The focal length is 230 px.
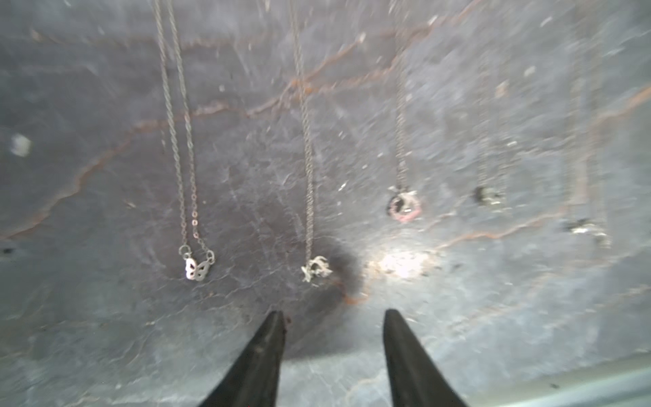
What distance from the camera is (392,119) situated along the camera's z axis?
4.49 inches

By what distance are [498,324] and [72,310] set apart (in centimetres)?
21.5

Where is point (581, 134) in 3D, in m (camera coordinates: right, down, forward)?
(0.144, -0.034, 0.129)

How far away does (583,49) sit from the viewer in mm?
125

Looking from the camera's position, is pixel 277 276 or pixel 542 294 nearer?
pixel 277 276

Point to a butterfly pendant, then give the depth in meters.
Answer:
[197,270], 0.105 meters

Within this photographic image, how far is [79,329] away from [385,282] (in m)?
0.143

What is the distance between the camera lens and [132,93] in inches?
3.86

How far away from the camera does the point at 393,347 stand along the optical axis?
0.081m

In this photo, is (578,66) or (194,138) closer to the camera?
(194,138)

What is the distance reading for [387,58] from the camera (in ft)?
0.366

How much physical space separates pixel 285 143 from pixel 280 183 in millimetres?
18

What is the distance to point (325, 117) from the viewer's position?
0.110 metres

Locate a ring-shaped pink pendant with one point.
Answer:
(406, 207)

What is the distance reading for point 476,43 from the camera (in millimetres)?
117

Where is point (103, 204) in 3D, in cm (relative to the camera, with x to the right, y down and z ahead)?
(-9.9, 0.3, 10.0)

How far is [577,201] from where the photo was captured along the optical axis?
13.2cm

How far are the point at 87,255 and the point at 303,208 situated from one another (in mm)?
97

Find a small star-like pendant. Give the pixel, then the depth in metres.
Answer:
(316, 270), 0.114 metres
